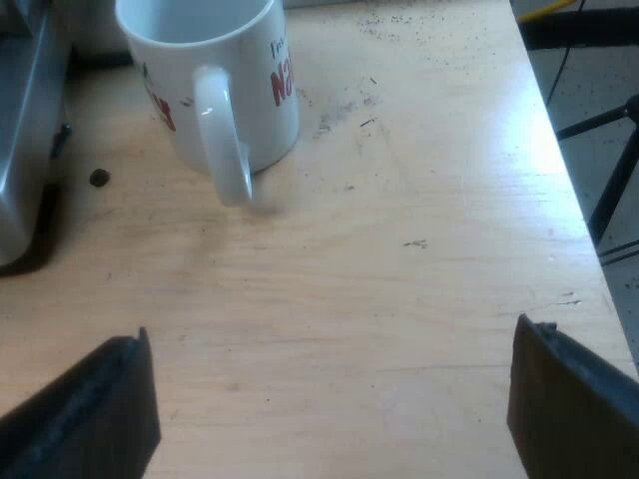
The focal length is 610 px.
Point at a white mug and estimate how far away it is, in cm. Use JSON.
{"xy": [215, 80], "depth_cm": 28.8}
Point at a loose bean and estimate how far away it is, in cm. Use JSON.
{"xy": [98, 178], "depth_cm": 36.8}
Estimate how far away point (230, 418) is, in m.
0.281
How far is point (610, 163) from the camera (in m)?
1.250
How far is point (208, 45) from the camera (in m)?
0.282
